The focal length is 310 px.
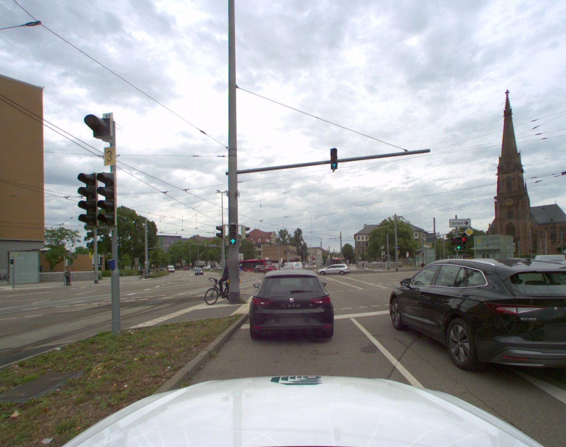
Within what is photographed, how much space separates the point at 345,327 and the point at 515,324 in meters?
4.12

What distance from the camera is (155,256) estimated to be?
208 feet

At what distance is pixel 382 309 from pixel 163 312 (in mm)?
7530

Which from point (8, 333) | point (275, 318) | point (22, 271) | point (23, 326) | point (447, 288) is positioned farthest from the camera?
point (22, 271)

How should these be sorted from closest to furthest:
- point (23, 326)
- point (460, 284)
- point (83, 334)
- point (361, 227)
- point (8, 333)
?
point (460, 284)
point (83, 334)
point (8, 333)
point (23, 326)
point (361, 227)

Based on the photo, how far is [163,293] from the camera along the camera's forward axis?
20.2 metres

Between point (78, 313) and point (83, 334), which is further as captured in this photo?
point (78, 313)

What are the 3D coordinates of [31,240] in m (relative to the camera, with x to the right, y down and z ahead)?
(-48.68, 3.47, 61.68)

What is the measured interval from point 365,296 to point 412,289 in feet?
28.3

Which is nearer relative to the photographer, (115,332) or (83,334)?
(115,332)

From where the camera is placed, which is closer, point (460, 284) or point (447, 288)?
point (460, 284)

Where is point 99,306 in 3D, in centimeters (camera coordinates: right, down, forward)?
(-776, 354, 1307)

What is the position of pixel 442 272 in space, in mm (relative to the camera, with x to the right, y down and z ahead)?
(2794, 852, 5231)

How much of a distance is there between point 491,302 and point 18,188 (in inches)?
3097

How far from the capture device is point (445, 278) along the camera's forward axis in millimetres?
5223

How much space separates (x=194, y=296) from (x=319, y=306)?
1252cm

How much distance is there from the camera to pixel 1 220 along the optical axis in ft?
194

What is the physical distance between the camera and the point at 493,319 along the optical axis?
3.61m

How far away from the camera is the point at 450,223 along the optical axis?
19.0 meters

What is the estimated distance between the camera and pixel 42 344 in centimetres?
659

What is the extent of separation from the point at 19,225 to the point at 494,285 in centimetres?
7773

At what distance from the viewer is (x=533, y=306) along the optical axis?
11.2ft

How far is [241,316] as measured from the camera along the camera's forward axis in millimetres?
8277
